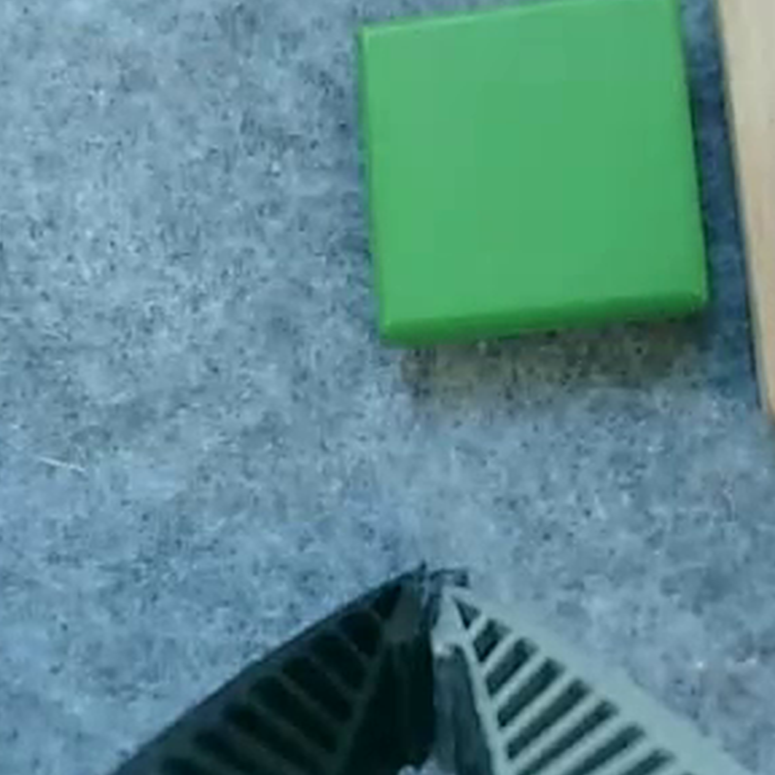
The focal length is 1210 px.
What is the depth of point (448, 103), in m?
0.125
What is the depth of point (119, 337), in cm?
13.8
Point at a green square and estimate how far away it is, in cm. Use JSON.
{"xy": [526, 127], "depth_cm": 12.4}
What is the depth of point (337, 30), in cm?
13.8
